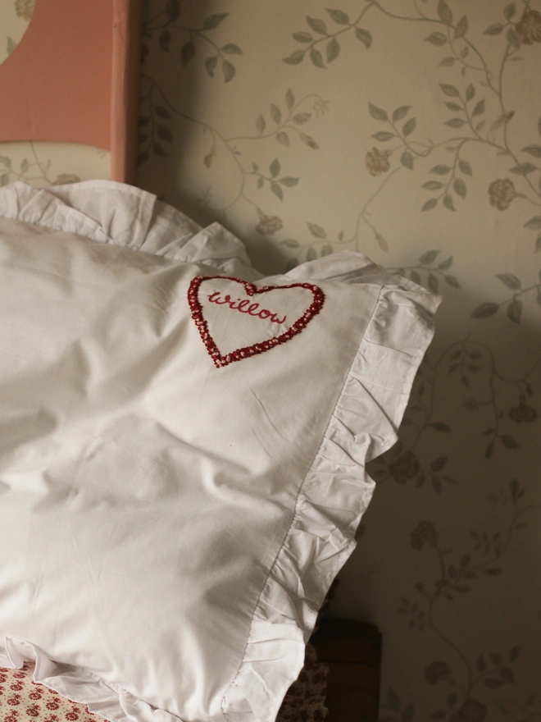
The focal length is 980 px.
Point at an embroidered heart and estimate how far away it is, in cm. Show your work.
Location: (250, 313)
Opposite edges: (193, 315), (320, 308)
Size in pixels = √((320 - 193)² + (315 - 308)²) = 127 px
Actual size ≈ 10.5 cm
Depth = focal length · actual size / size in pixels = 980 · 10.5 / 127 = 81.0 cm
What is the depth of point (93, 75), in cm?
94.9
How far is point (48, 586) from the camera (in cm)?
69.5
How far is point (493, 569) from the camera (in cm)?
106.2
